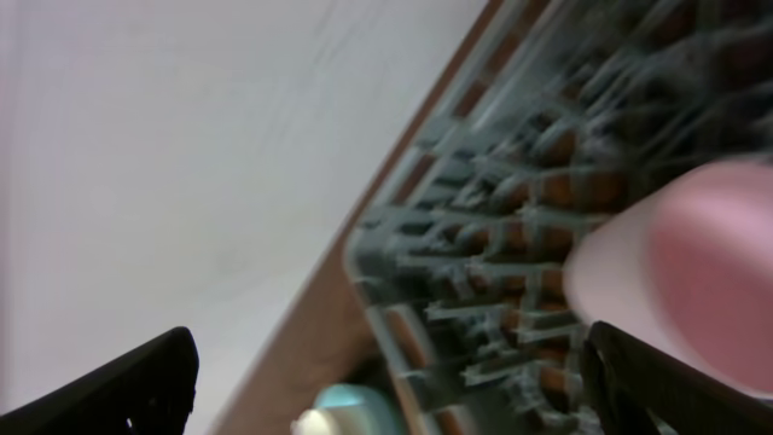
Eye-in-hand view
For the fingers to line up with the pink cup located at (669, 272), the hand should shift 10 cm right.
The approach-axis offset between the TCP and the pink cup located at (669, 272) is 4 cm.
